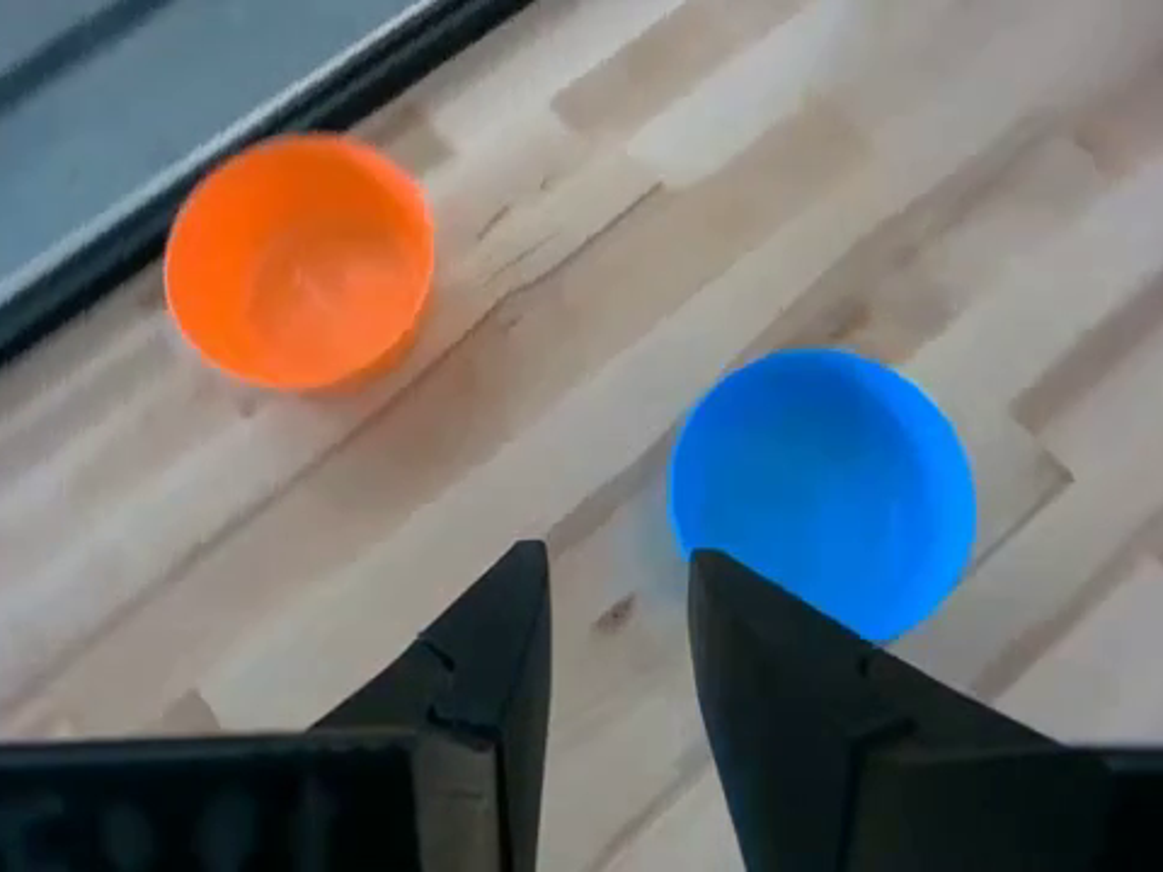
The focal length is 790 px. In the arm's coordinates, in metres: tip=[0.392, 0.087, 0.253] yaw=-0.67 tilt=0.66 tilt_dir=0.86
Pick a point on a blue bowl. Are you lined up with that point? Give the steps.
Blue bowl: at (825, 485)
Where the gripper would land if it went straight down: (567, 660)
Error right in the picture ≈ 0.117 m
Error up in the picture ≈ 0.075 m
Picture right, in the arm's axes = (cos(yaw), sin(yaw)) = (cos(-0.67), sin(-0.67)) = (0.784, -0.621)
Picture up, in the arm's axes = (-sin(yaw), cos(yaw)) = (0.621, 0.784)
Move = error right · picture right + error up · picture up = 0.117 · (0.784, -0.621) + 0.075 · (0.621, 0.784) = (0.138, -0.014) m
Goal = tip + move = (0.392, 0.087) + (0.138, -0.014) = (0.530, 0.073) m
Length of the move = √(0.138² + (-0.014)²) = 0.139 m
Lined up (within 0.02 m)? 0.139 ≥ 0.02, so no
